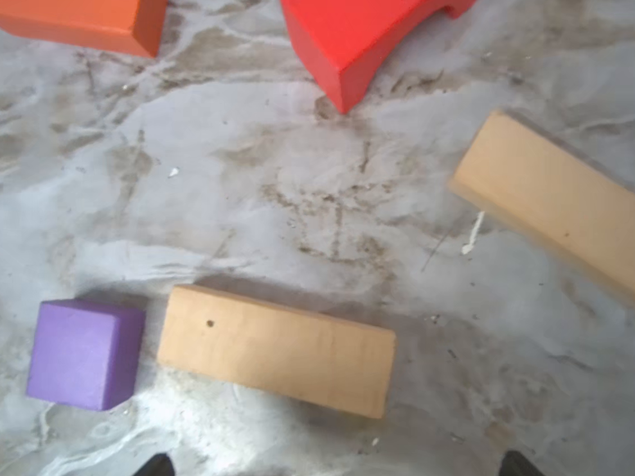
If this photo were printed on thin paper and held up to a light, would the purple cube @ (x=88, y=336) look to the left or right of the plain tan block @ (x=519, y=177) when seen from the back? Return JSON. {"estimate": "right"}
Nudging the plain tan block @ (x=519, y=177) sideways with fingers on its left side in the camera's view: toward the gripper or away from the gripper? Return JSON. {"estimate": "away from the gripper"}
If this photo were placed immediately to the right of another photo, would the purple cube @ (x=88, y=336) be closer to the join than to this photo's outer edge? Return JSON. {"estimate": "yes"}
